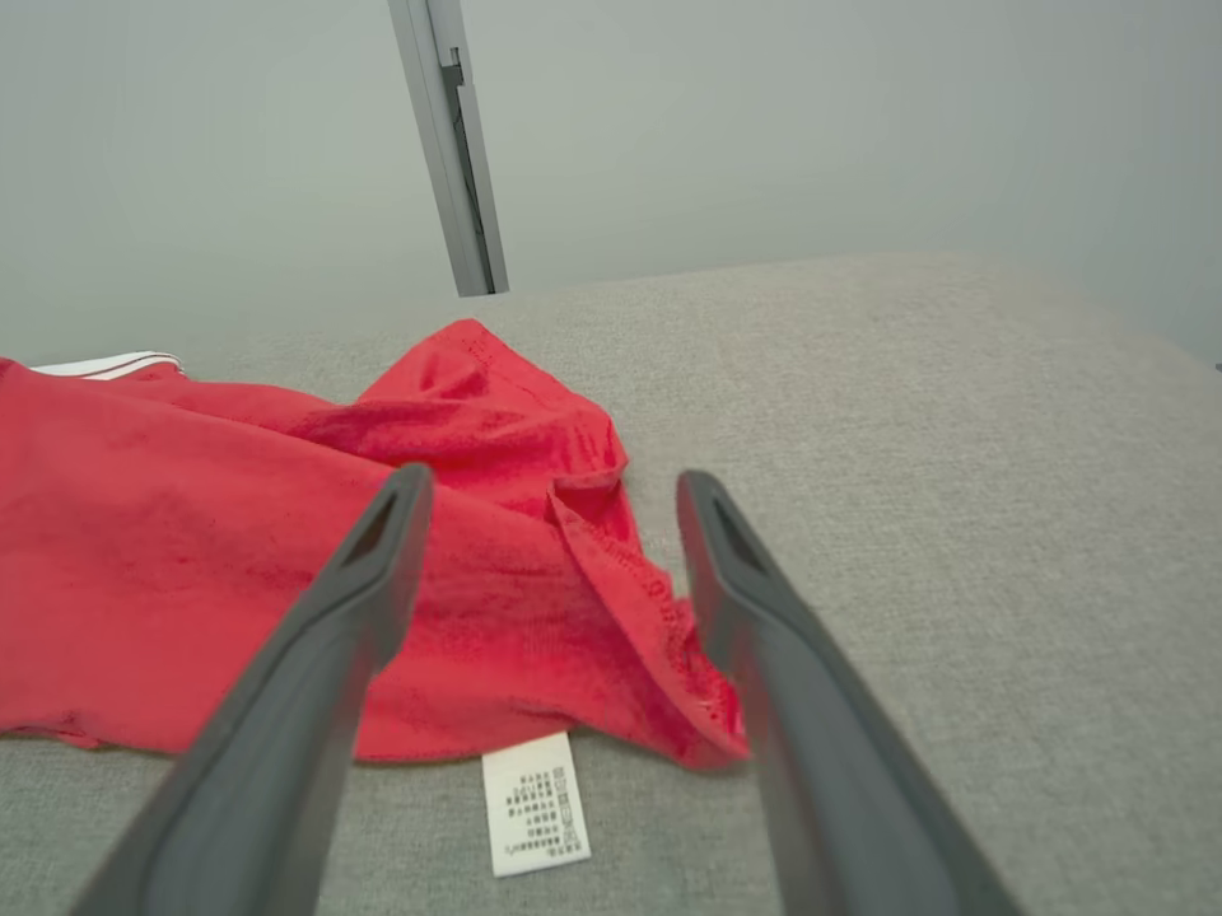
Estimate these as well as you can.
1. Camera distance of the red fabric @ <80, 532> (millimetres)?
245 mm from the camera.
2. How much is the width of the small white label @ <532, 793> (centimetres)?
2.5 cm or so.
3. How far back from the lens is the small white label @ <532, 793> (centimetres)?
I'd estimate 16.3 cm.
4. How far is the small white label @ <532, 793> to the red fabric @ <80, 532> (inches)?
About 8.3 in apart.
